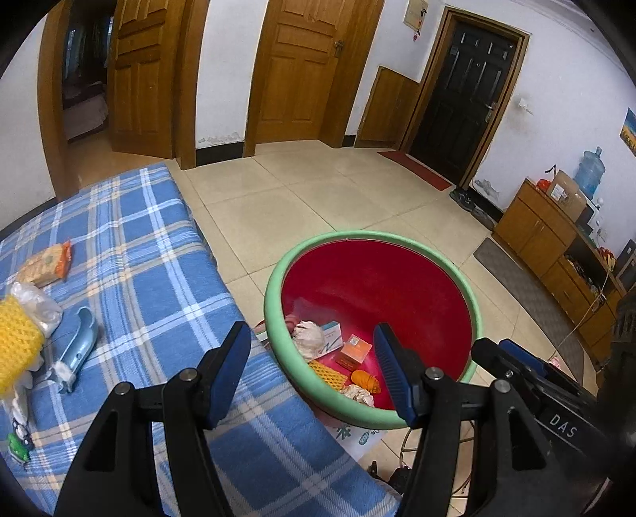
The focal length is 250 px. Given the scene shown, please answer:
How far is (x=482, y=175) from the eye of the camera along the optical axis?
6.232ft

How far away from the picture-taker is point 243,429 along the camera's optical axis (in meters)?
0.12

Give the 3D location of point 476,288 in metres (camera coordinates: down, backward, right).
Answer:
(0.140, -1.131, 0.885)

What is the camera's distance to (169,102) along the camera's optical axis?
110.7 centimetres

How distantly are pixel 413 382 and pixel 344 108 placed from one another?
2.22 m

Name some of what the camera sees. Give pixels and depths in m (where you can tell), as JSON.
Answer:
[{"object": "light blue holder", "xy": [77, 348]}, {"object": "orange scrap", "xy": [365, 379], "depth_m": 0.396}, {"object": "yellow foam net", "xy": [15, 342]}, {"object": "blue plaid table", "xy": [150, 278], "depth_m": 0.176}, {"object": "crumpled white paper ball", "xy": [308, 337]}, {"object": "wooden cabinet", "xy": [557, 255]}]

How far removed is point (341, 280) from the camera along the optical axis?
36.1 cm

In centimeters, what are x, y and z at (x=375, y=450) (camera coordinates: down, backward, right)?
(54.1, -53.8, 17.4)

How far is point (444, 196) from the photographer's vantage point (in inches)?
74.94

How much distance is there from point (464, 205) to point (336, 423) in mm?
2110

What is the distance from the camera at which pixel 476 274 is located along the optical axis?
1213mm

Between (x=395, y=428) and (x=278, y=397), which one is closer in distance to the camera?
(x=278, y=397)

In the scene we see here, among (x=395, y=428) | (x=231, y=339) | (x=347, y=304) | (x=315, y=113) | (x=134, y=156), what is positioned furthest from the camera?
(x=315, y=113)

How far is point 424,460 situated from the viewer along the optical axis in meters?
0.04

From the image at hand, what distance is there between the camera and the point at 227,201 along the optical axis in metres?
1.19

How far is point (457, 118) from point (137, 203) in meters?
2.84

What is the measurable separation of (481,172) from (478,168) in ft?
0.15

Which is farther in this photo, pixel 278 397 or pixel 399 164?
pixel 399 164
